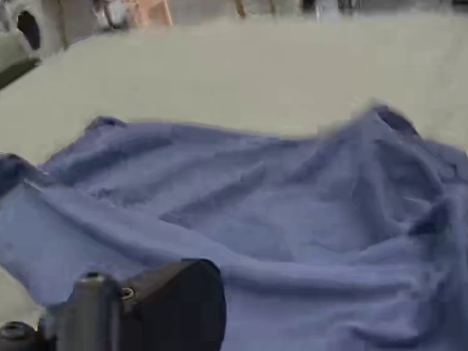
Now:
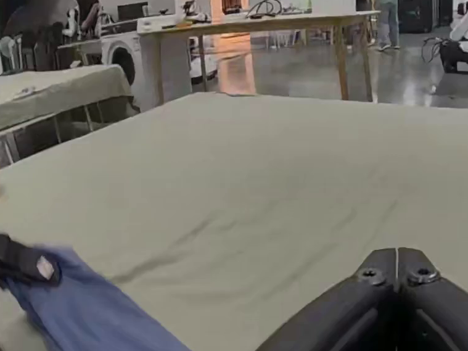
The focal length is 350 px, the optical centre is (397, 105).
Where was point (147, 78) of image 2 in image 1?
[52, 38]
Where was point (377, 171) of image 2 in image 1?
[223, 84]
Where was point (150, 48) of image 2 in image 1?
[51, 5]
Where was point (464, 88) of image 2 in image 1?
[376, 5]
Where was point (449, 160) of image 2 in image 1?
[305, 65]
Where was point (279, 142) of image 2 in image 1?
[142, 71]
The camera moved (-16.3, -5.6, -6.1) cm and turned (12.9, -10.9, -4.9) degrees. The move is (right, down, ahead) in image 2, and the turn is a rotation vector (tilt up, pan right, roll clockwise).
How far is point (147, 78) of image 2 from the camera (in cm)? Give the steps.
Same point in image 1: (52, 38)
Lens distortion: too large to triangulate
Estimated depth ≈ 230.5 cm
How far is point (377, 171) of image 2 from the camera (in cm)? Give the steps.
Same point in image 1: (223, 84)
Lens distortion: too large to triangulate
Estimated depth ≈ 70.4 cm
